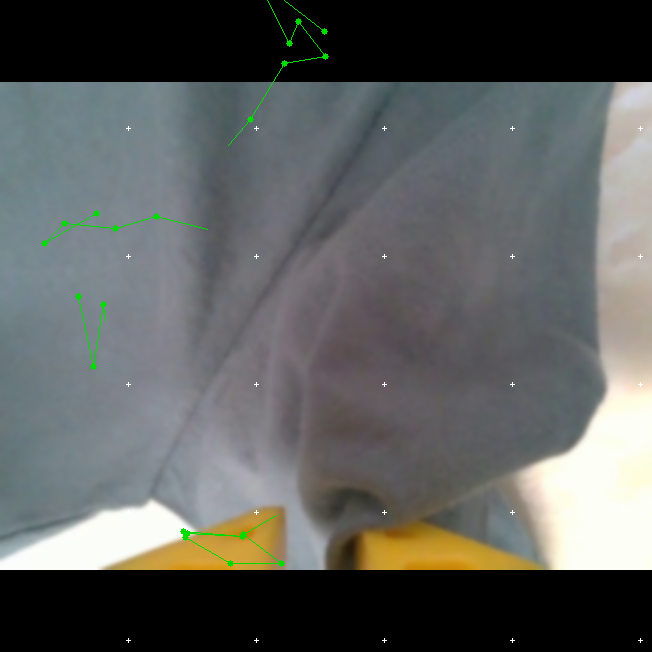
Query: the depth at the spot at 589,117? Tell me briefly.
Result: The spot at 589,117 sits about 12.4 cm away.
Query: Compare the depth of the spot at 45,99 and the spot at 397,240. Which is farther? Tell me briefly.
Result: It's the spot at 45,99.
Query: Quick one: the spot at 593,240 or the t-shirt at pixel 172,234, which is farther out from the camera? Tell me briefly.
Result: The t-shirt at pixel 172,234.
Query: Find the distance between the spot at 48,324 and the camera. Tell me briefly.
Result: Roughly 16.9 cm.
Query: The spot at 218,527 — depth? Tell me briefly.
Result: Approximately 7.9 cm.
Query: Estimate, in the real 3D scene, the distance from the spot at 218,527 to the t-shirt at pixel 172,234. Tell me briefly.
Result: Somewhere around 10.0 cm.
